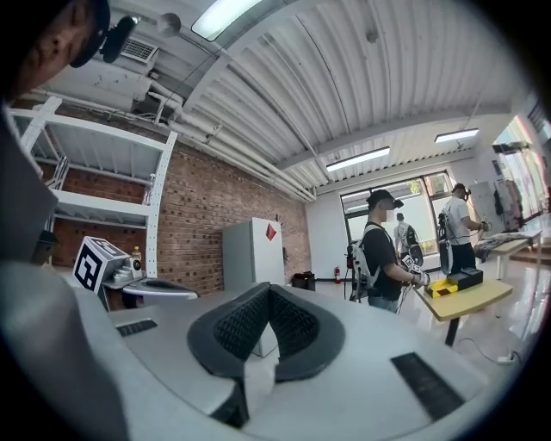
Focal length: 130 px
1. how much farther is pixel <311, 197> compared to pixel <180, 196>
by 8.0 ft
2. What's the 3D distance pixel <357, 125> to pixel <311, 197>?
roughly 7.5 ft
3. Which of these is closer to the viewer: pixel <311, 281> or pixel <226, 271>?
Pixel <226, 271>, I think.
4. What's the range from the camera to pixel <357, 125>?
The camera is 5.1 ft from pixel <357, 125>.
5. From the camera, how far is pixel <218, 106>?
I'd estimate 4.0 ft.
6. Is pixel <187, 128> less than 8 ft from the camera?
Yes.
